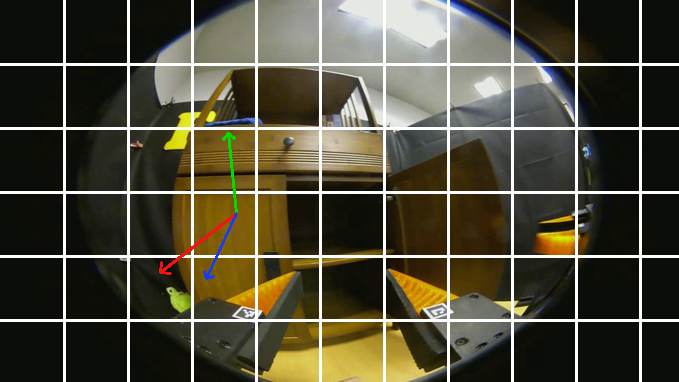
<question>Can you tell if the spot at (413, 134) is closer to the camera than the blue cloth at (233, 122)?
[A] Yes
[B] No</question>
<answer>B</answer>
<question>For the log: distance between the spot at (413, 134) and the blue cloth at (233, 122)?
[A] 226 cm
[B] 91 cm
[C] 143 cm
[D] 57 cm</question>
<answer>C</answer>
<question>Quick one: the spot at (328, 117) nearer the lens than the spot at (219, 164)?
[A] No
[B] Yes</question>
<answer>A</answer>
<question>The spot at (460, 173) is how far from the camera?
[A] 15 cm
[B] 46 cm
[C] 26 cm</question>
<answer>C</answer>
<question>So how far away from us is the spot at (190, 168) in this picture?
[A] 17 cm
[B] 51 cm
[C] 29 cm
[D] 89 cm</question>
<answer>C</answer>
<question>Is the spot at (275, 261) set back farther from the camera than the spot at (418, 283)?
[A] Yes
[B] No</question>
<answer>A</answer>
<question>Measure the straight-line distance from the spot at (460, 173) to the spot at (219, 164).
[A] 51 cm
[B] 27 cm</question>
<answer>A</answer>
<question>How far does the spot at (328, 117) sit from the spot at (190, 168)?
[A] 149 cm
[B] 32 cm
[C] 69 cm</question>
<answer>C</answer>
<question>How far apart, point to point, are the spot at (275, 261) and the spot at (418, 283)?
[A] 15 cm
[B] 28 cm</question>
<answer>B</answer>
